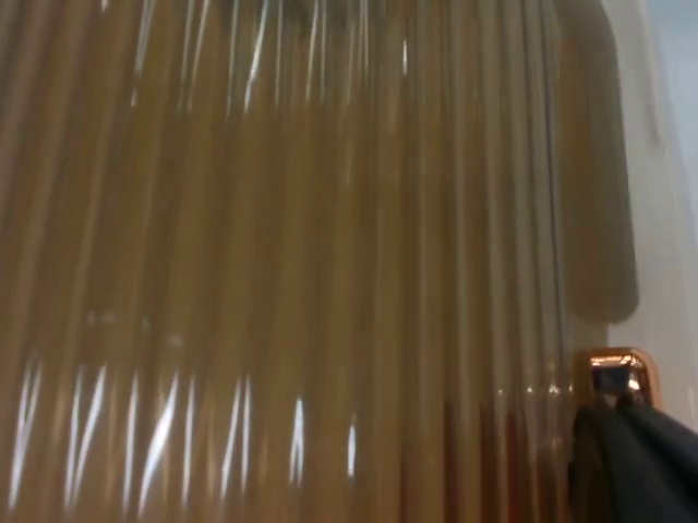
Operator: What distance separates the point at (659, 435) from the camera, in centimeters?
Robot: 10.4 centimeters
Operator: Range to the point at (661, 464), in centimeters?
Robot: 9.6 centimeters
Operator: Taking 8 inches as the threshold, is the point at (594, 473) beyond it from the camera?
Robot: no
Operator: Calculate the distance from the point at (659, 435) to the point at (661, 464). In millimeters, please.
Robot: 8 millimeters
